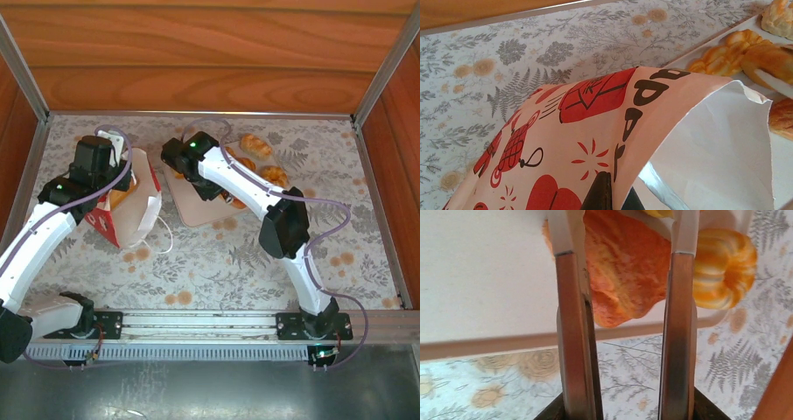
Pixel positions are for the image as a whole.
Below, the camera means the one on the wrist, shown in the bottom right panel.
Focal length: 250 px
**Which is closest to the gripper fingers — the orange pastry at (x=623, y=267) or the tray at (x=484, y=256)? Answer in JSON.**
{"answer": "orange pastry"}

